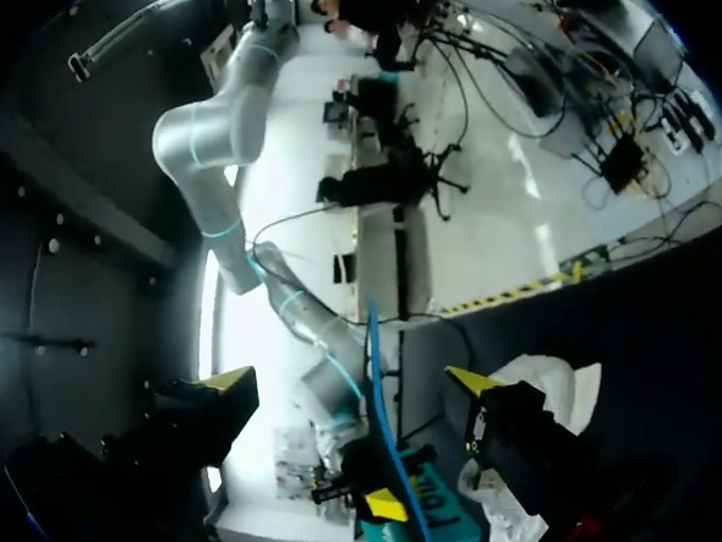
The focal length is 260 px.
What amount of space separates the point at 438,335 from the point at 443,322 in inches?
1.64

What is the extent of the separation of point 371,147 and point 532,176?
253.4 centimetres

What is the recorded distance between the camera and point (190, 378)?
2.402 meters

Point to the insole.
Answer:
[375,390]

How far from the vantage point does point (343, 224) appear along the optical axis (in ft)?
11.024

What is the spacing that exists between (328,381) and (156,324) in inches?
129.70

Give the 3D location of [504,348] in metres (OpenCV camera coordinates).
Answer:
(0.221, 0.117, 0.341)

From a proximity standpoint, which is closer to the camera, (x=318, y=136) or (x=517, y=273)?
(x=517, y=273)

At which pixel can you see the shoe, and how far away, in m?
(552, 384), 0.164 m

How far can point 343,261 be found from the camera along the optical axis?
2.993 meters

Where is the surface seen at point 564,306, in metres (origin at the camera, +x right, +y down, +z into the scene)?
(0.236, 0.040, 0.229)

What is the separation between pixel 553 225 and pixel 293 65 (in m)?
4.963

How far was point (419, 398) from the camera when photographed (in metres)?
0.681

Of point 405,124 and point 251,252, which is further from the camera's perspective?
point 405,124

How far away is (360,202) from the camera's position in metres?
1.907

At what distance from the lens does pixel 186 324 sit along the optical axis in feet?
8.390

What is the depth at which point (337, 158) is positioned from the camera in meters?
3.591

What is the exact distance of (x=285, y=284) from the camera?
56.4 cm

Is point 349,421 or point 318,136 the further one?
point 318,136
